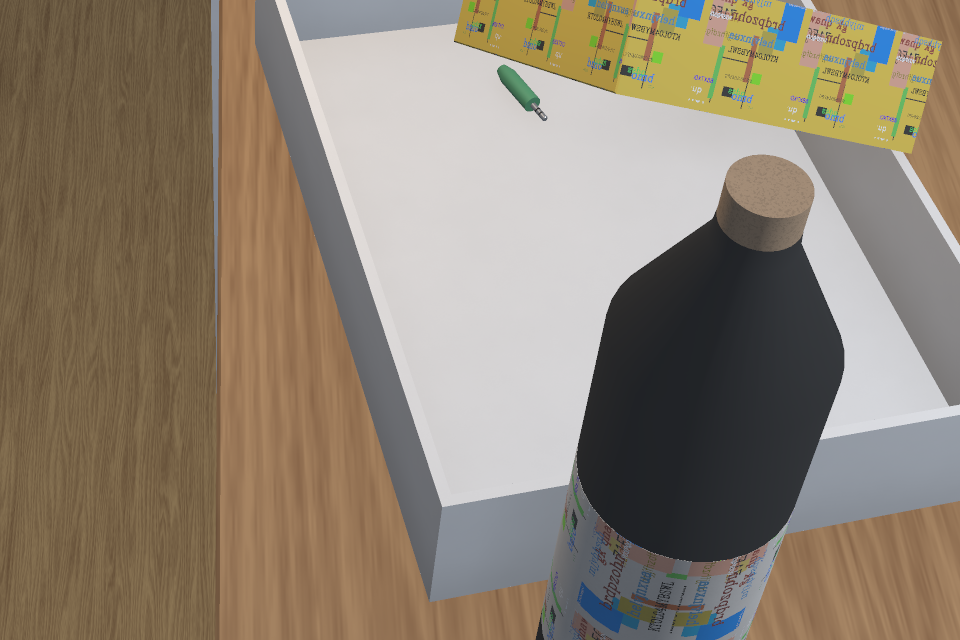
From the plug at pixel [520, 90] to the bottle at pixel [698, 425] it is 18.7 inches.
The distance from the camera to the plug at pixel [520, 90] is 43.2 inches.
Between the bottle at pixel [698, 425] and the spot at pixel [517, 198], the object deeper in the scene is the spot at pixel [517, 198].
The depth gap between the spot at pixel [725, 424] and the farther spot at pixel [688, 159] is 17.0 inches.
